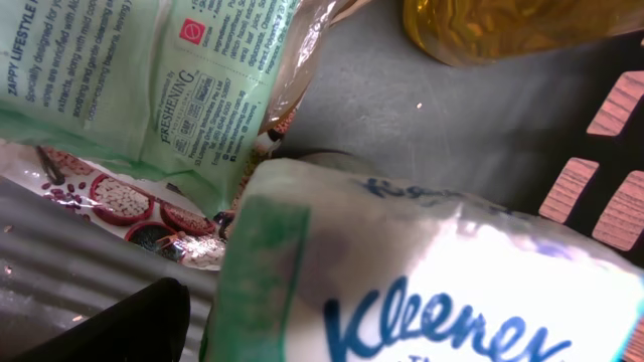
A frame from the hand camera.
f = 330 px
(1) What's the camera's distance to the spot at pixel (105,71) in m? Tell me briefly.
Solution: Close to 0.079 meters.
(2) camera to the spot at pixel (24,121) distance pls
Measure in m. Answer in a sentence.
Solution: Its depth is about 0.079 meters.
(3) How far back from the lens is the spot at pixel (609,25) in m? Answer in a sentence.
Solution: The depth is 0.070 meters.
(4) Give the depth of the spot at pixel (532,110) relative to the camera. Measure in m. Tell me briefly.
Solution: Roughly 0.142 meters from the viewpoint.
